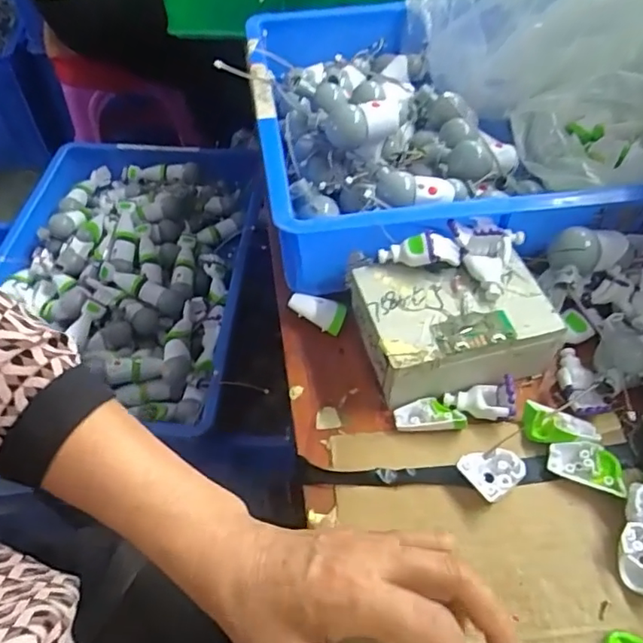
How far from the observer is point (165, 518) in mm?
274

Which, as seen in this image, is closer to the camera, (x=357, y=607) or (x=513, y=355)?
(x=357, y=607)

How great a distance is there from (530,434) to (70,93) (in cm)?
136.6

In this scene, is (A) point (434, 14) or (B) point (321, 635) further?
(A) point (434, 14)

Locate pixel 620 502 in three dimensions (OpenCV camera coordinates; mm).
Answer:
(177, 107, 331)

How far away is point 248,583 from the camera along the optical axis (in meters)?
0.256

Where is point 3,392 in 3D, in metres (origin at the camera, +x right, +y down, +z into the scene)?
(-0.165, 0.037, 0.290)

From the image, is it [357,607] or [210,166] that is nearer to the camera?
[357,607]

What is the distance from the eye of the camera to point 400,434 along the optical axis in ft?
1.224

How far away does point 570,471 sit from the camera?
0.346 m

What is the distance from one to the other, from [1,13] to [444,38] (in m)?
1.746

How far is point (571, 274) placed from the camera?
39.3cm

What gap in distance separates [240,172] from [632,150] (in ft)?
2.194

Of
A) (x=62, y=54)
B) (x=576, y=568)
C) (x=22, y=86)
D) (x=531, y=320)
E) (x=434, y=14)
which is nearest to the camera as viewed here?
(x=576, y=568)

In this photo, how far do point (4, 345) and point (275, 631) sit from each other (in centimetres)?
19.9

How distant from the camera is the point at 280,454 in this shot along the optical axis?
71.5cm

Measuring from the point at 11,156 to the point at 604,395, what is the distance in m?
1.915

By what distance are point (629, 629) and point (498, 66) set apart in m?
0.491

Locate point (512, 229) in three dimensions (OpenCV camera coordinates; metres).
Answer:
(0.140, -0.068, 0.409)

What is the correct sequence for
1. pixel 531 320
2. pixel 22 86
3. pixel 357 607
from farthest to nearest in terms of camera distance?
pixel 22 86, pixel 531 320, pixel 357 607

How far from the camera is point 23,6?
1540mm

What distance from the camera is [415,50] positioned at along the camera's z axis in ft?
2.118

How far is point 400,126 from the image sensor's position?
48.8 centimetres
